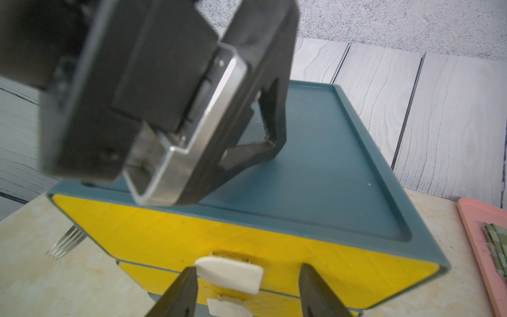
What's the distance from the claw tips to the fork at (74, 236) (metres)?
around 0.350 metres
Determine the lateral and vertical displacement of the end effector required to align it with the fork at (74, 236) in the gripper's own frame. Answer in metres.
left: 0.288 metres, down: 0.133 metres
